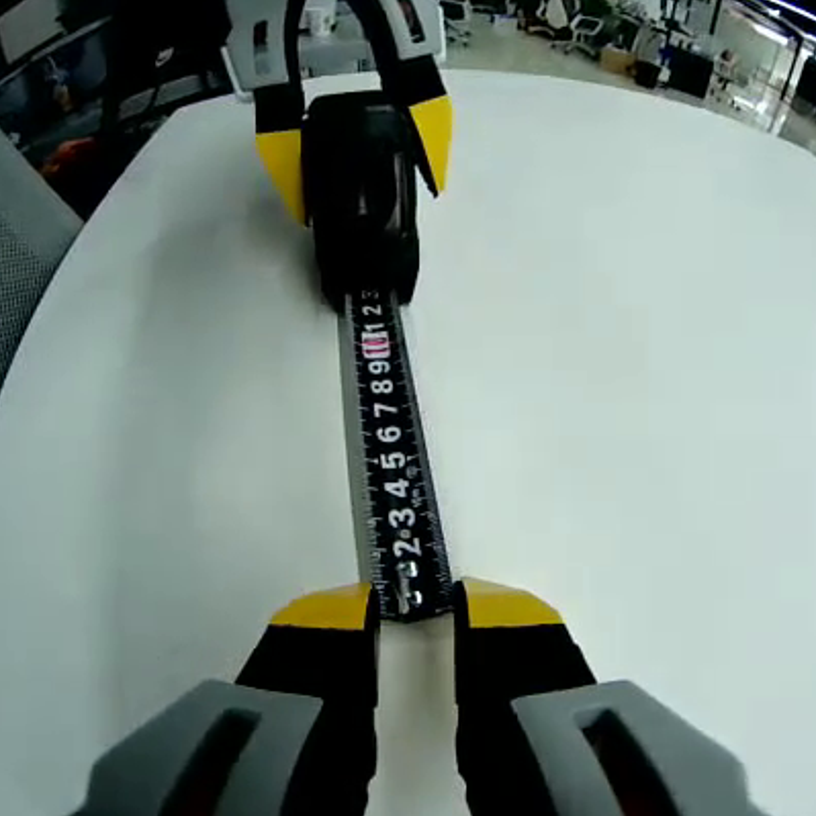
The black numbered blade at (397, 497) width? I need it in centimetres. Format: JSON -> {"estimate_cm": 2.1}
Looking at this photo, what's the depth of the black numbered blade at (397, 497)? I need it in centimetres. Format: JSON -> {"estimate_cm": 13.3}
